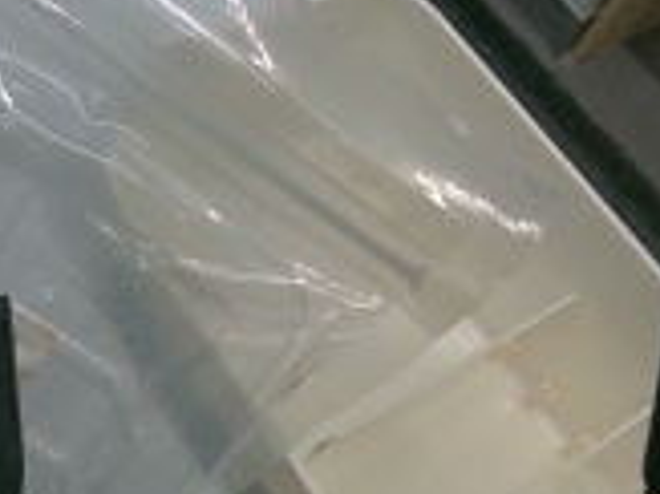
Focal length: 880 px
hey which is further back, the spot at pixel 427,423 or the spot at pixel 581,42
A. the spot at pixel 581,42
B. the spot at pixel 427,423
A.
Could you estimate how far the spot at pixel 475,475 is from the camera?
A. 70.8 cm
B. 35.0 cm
B.
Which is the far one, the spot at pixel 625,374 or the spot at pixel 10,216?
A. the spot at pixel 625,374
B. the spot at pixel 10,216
A.
